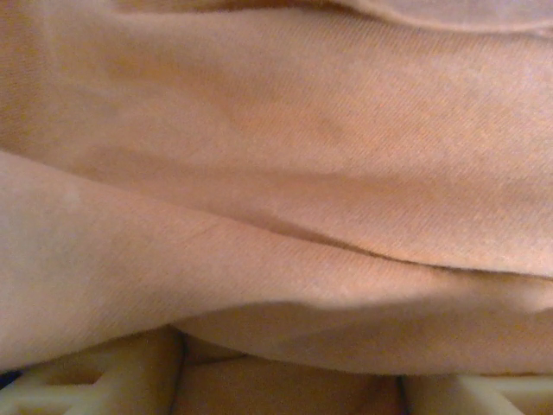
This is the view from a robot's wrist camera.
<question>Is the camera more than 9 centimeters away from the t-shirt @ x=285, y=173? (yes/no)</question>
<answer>No.</answer>
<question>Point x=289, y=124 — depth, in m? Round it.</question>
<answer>I'd estimate 0.07 meters.</answer>
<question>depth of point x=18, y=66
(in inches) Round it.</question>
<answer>Roughly 3 inches.</answer>
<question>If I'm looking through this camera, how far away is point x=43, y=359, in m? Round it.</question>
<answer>It's about 0.06 meters away.</answer>
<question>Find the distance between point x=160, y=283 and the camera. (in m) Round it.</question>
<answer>Around 0.06 meters.</answer>
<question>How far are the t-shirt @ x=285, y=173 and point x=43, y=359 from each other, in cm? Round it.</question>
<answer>~6 centimeters</answer>
